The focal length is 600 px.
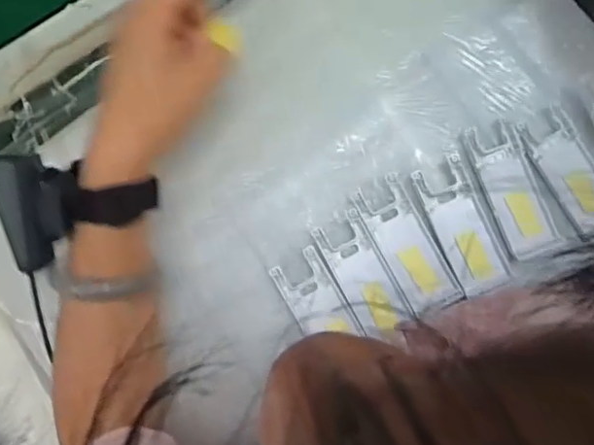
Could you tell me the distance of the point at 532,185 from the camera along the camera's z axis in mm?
454

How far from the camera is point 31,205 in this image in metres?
0.353

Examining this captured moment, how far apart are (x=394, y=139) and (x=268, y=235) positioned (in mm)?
121

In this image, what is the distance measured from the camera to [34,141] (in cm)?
47.0

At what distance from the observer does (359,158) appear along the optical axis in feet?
1.500

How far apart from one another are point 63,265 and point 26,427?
153 millimetres

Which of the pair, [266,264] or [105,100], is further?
[266,264]

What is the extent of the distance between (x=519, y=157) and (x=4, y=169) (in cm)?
35.5

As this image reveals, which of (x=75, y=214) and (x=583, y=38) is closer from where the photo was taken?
(x=75, y=214)

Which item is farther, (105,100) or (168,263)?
(168,263)

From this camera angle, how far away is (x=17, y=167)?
347 mm

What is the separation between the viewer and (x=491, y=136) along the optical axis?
1.507 feet

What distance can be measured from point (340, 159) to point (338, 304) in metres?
0.111

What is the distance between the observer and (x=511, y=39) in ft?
1.520

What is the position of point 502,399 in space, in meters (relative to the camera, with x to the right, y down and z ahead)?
(0.123, 0.106, 0.357)

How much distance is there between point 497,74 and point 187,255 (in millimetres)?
280

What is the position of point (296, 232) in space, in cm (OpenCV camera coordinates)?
(-0.1, 0.8, 46.2)

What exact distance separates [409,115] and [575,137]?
127 mm

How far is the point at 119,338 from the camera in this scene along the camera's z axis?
0.386 metres

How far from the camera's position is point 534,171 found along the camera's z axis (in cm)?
45.5

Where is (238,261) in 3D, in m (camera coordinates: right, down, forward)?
(-0.045, 0.030, 0.465)
